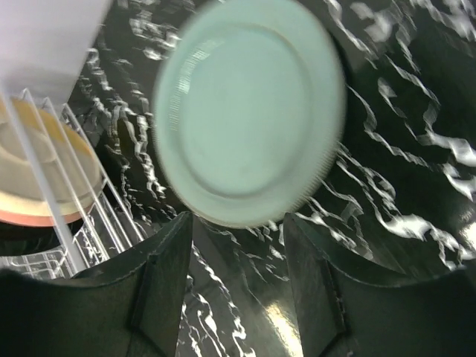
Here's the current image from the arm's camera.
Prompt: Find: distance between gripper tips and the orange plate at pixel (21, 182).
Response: 0.289 metres

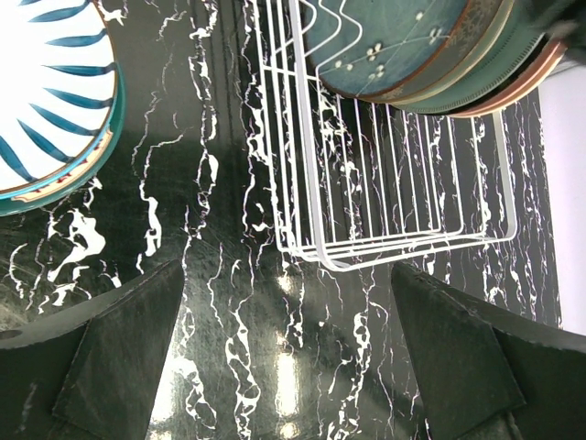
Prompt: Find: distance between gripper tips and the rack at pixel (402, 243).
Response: 0.367 metres

